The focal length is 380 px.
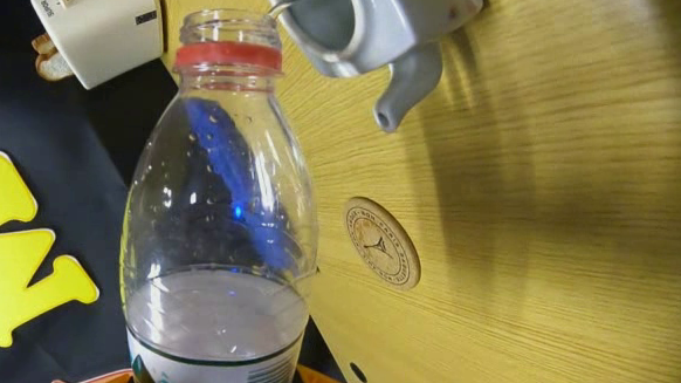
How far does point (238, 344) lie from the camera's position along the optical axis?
89mm

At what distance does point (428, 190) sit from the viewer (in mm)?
229

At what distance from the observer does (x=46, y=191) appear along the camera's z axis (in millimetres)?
526

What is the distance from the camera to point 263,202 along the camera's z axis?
9.4cm

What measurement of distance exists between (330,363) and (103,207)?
59.1cm

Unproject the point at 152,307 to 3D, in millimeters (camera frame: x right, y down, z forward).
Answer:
(-49, 35, 86)

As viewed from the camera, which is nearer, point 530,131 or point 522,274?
point 530,131

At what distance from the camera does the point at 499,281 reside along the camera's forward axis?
0.207 metres

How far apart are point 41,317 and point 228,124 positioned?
72.2cm

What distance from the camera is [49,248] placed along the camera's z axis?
519 mm

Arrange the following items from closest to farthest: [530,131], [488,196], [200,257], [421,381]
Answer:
1. [200,257]
2. [530,131]
3. [488,196]
4. [421,381]

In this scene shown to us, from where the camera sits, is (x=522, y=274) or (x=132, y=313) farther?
(x=522, y=274)

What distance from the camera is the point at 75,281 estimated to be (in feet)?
1.752

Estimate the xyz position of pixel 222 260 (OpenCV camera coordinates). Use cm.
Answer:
(-2.9, 2.0, 8.9)

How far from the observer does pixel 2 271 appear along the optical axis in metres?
0.470

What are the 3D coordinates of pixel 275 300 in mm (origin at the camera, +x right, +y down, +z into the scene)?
(-16, 33, 96)

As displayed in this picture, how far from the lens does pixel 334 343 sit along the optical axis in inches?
24.77

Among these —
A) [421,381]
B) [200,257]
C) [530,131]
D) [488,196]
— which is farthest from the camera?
[421,381]

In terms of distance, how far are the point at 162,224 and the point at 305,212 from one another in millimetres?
39

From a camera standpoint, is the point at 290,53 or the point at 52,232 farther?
the point at 52,232

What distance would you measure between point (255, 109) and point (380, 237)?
0.231 metres

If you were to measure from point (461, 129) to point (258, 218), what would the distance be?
12.8 cm

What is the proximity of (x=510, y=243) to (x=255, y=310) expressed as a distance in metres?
0.149
